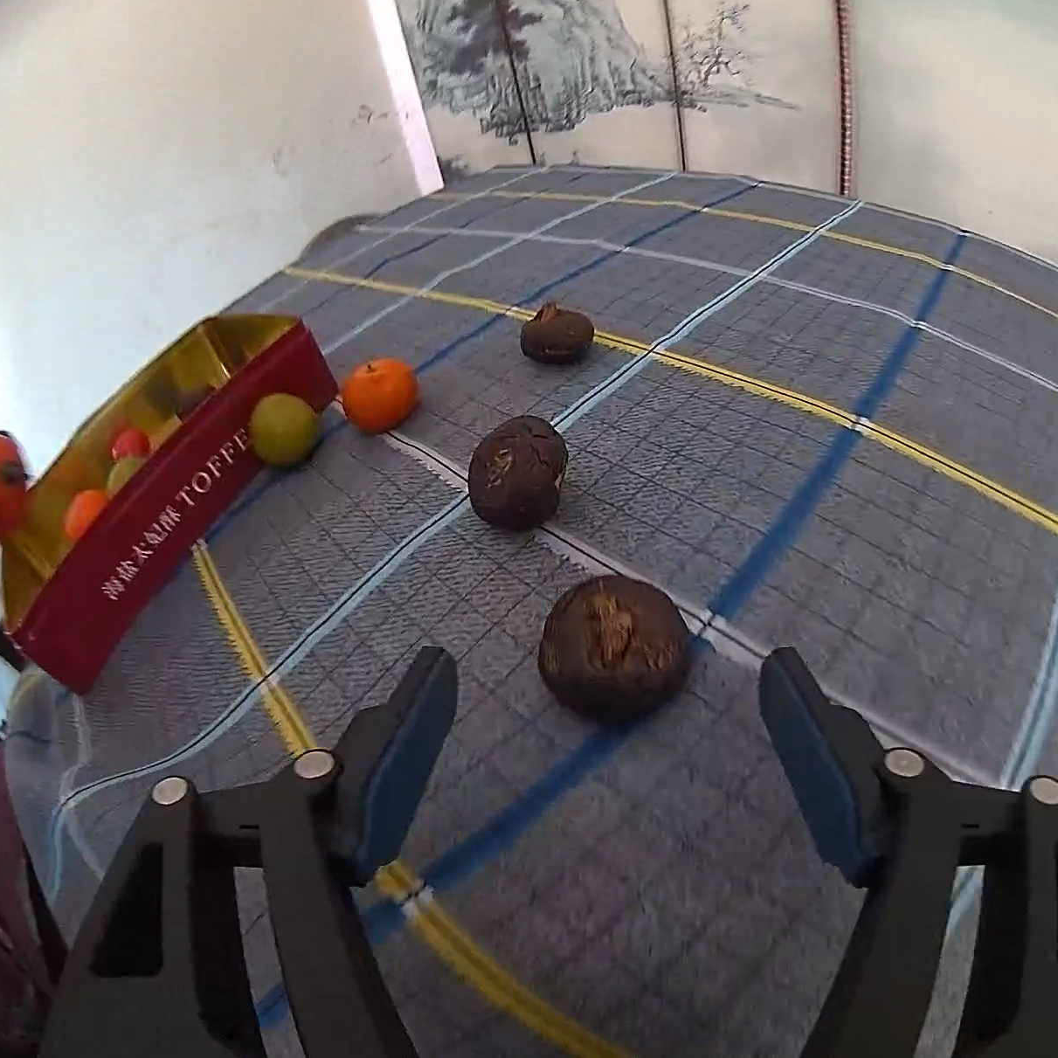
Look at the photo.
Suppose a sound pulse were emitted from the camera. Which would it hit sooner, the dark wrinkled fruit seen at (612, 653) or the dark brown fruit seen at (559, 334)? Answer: the dark wrinkled fruit
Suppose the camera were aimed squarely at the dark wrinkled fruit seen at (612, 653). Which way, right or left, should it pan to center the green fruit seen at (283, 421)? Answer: left
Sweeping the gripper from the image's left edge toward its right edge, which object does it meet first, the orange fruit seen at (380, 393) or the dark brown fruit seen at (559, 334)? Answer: the orange fruit
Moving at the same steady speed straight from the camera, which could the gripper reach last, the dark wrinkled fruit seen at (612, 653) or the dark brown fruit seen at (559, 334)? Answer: the dark brown fruit
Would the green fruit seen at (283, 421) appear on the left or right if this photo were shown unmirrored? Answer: left
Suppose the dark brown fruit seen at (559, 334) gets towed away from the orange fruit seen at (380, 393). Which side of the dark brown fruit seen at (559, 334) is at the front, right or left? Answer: right
